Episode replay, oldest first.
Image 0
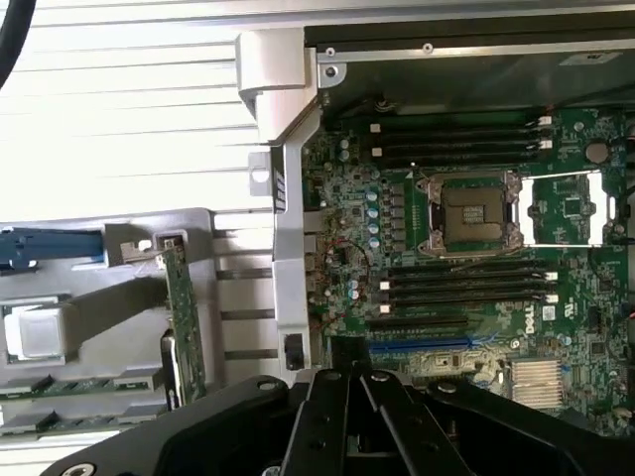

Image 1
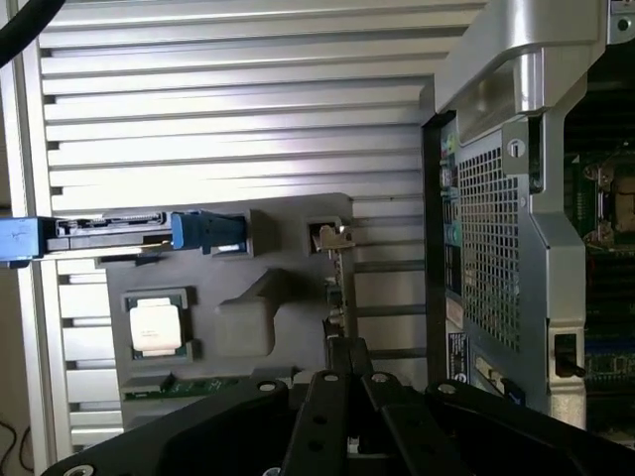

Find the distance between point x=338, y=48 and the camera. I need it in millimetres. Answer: 336 mm
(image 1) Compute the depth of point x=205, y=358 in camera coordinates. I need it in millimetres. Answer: 347 mm
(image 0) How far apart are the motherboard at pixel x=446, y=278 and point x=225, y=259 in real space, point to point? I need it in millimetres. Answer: 207 mm
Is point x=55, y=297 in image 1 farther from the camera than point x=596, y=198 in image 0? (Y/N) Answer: Y
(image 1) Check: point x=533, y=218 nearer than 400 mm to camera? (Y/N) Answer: Y
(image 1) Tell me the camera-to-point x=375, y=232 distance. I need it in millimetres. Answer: 345 mm
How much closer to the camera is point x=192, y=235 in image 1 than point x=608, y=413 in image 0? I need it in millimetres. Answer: 172 mm
